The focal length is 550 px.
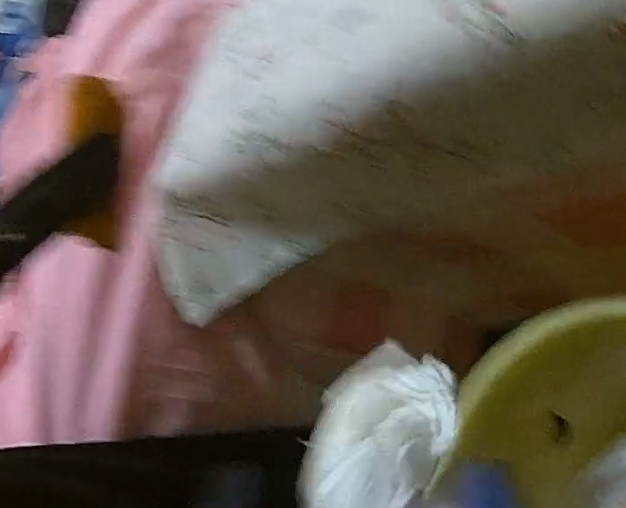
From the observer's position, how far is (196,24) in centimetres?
42.2

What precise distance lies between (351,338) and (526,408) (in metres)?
0.141

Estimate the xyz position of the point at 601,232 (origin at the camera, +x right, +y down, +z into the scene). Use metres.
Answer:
(0.143, -0.015, 0.248)

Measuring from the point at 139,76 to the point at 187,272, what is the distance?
0.170m

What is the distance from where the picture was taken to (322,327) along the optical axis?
0.388 meters

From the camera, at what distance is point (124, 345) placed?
313 mm

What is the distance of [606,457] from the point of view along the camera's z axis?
1.217ft

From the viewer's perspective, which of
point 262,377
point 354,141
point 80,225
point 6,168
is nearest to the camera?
point 80,225

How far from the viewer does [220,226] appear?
323 millimetres

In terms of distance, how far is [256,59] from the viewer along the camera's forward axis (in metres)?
0.290

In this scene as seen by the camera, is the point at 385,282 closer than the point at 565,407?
No

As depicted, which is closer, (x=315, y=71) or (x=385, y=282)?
(x=315, y=71)

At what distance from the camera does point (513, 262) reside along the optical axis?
31.8 cm

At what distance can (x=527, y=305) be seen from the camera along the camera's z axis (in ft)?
1.238

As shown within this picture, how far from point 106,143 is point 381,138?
10.8 cm

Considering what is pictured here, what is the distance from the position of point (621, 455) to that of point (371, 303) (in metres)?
0.236

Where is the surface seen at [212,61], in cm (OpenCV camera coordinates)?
(-7.0, -13.5, 36.2)

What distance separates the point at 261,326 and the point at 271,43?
186 mm

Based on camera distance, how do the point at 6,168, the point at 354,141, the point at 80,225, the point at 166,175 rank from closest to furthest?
1. the point at 80,225
2. the point at 354,141
3. the point at 166,175
4. the point at 6,168

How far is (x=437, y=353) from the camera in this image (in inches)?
17.19

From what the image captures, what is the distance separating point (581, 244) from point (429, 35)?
0.513 feet

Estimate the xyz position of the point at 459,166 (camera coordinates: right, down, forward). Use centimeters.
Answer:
(5.5, -3.5, 20.5)
